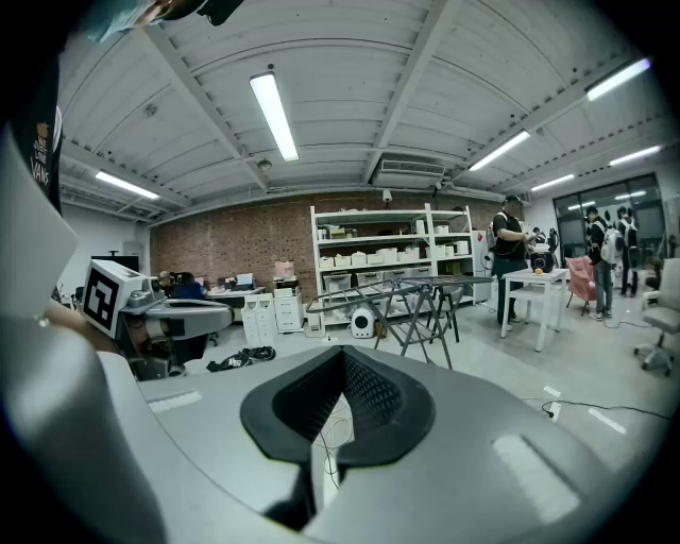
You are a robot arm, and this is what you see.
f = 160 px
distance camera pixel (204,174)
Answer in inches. 83.5 inches
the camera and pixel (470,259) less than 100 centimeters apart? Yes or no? no
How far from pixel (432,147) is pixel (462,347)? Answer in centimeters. 301.7 centimeters
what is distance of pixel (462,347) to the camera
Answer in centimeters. 145.6 centimeters
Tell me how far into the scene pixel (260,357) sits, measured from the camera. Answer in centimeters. 159.0 centimeters
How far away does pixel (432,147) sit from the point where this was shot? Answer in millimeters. 2116 millimeters
